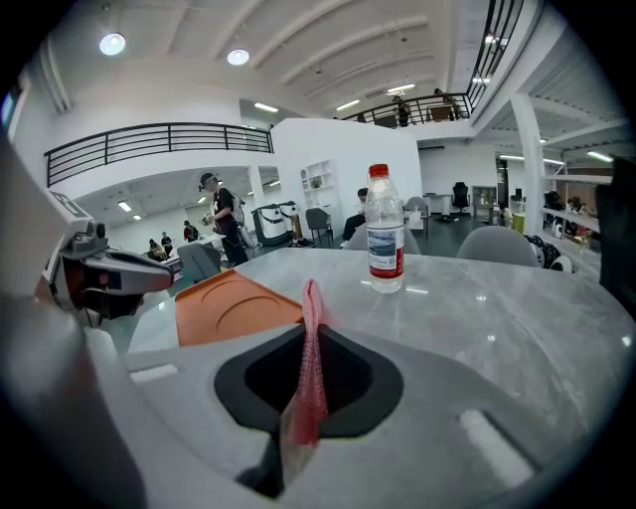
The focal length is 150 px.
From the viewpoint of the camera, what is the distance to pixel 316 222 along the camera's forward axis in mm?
2870

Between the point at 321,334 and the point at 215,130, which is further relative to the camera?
the point at 215,130

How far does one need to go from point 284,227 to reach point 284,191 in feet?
3.987

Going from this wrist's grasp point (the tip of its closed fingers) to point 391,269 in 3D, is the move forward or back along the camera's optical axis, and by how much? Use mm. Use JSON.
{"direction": "forward", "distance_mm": 133}

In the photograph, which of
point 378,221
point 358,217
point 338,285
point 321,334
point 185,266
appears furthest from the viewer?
point 358,217

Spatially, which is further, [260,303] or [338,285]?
[338,285]

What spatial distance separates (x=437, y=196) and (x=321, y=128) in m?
4.043

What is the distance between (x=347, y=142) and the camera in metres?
2.968

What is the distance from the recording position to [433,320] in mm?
176

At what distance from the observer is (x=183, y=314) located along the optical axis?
179 mm

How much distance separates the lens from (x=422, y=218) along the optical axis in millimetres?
2449

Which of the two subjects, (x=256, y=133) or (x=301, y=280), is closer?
(x=301, y=280)

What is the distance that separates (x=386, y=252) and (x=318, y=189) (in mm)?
3851

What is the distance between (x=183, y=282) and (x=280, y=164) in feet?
13.322

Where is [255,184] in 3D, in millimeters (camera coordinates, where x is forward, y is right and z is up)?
(4020, -1699, 1906)

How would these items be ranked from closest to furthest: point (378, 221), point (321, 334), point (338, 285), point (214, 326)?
1. point (321, 334)
2. point (214, 326)
3. point (378, 221)
4. point (338, 285)

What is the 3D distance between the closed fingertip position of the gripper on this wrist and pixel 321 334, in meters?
0.019

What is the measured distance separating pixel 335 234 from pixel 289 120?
11.583 feet

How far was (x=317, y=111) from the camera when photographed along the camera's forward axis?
212.01 inches

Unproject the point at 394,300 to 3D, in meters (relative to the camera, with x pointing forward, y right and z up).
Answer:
(0.242, 0.143, -0.091)

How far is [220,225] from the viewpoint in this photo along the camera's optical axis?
1.805 m

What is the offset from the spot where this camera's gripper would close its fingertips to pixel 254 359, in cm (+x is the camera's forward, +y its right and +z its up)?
(-5.2, -1.9, 0.5)

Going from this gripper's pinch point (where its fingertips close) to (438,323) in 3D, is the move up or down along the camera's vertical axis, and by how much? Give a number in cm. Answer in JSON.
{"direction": "down", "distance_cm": 5.5}

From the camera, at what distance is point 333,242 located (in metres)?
3.243

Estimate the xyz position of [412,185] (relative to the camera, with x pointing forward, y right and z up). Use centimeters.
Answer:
(257.7, 200.0, 130.1)

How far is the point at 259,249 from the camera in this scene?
3.795 meters

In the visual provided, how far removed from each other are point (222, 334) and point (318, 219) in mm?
2787
